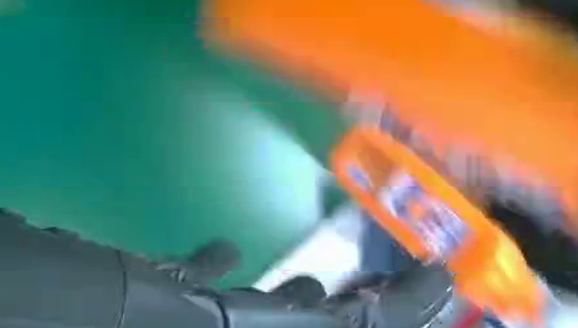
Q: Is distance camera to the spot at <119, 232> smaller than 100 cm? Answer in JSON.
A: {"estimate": true}
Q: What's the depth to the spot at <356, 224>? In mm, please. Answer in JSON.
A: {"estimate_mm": 871}
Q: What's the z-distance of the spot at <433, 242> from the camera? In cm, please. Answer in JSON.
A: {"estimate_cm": 57}
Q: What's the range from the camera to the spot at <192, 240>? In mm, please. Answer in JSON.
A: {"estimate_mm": 549}
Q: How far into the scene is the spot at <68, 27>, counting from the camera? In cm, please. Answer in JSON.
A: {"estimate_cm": 30}
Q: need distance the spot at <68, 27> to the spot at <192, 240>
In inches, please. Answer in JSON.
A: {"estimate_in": 11}
